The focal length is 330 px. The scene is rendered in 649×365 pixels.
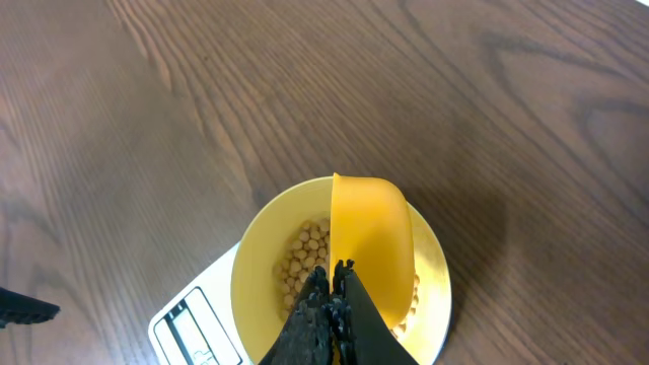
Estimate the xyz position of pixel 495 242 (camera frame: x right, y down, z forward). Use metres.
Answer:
(0.127, 0.046, 0.240)

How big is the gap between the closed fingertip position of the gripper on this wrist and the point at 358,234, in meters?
0.03

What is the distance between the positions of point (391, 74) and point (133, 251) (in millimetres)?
290

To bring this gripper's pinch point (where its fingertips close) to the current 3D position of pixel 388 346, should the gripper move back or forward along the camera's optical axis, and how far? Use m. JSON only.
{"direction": "back", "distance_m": 0.036}

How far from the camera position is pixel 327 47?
12.80 inches

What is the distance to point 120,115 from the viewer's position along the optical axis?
359 mm

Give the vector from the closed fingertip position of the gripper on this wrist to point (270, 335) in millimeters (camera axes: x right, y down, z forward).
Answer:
(-30, 56, 98)

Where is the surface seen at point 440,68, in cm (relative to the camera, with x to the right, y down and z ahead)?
(10.6, -10.0, 29.1)

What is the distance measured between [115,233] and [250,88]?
7.61 inches

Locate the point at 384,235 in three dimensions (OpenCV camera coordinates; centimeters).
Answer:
(2.2, 1.9, 11.5)

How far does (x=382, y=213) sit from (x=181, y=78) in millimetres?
319

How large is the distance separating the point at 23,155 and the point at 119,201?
0.513 ft

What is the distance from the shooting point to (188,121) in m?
0.34

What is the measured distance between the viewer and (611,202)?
9.09 inches

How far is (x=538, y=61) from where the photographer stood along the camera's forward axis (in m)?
0.27

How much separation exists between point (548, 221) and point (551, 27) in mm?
170

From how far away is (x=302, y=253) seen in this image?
22.2 centimetres

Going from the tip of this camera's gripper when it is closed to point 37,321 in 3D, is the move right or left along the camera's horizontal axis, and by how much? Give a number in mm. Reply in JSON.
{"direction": "left", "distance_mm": 140}

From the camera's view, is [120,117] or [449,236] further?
[120,117]

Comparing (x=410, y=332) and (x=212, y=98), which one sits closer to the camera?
(x=410, y=332)

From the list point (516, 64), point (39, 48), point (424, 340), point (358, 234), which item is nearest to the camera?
point (358, 234)

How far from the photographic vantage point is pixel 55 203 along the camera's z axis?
34.3cm

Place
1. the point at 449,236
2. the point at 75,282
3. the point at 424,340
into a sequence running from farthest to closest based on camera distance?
the point at 75,282, the point at 449,236, the point at 424,340

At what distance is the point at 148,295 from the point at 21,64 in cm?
37.1

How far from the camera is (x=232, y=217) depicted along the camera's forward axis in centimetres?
29.3

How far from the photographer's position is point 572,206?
9.27 inches

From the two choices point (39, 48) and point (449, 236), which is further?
point (39, 48)
